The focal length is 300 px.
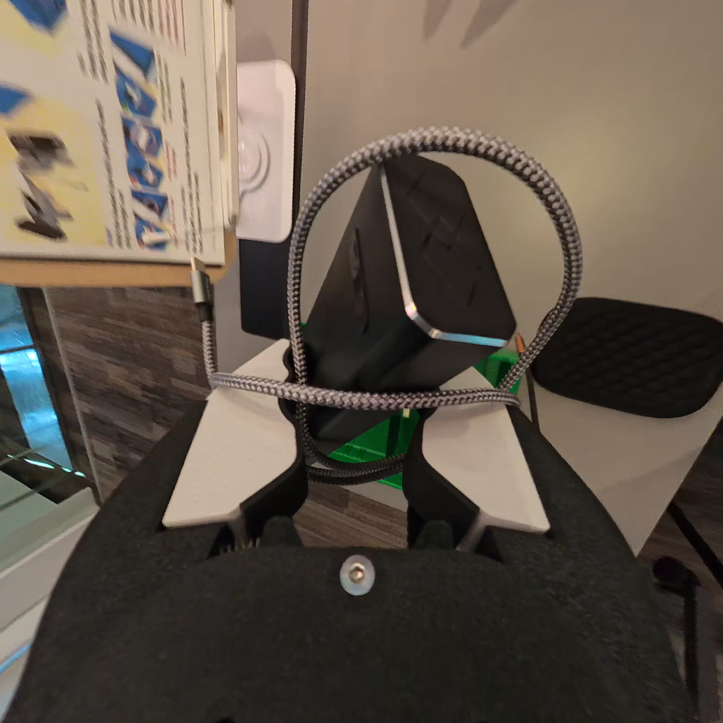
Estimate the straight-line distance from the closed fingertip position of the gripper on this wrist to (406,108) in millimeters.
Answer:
389

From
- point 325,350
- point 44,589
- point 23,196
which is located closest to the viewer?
point 325,350

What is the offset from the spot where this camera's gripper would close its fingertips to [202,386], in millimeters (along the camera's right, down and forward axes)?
(-919, 151, 1611)

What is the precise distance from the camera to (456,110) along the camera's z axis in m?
0.36

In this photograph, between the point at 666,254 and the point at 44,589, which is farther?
the point at 44,589

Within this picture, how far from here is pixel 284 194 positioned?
0.46 metres

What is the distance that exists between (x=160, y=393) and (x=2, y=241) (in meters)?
1.96

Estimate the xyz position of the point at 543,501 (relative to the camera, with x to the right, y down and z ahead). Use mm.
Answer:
(39, 30, 65)

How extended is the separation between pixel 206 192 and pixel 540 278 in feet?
1.33

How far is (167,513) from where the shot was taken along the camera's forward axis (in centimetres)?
6.1

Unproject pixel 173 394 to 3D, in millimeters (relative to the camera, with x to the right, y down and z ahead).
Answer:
(-1158, 203, 1871)

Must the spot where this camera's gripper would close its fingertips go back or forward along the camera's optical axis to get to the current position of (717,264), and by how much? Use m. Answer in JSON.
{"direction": "forward", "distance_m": 0.174}

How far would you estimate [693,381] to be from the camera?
33.7cm

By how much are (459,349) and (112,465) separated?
10.644ft

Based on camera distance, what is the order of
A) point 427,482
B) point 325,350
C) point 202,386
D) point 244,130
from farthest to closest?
point 202,386
point 244,130
point 325,350
point 427,482

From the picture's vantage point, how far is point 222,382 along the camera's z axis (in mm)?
93

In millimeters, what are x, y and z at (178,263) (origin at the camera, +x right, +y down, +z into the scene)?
(-206, -110, 340)

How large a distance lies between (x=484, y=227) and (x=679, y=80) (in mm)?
201

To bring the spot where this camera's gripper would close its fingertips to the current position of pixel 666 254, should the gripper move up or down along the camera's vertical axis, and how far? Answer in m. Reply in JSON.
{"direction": "up", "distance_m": 0.108}

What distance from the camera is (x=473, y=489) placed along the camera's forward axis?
0.219 ft

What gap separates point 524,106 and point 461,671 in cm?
47.0

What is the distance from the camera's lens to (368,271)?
7.1 centimetres

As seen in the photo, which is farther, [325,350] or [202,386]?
[202,386]

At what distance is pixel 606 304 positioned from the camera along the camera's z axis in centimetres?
35.0

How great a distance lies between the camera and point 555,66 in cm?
31.8

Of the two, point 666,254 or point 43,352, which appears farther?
point 43,352

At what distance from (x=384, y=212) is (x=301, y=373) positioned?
60mm
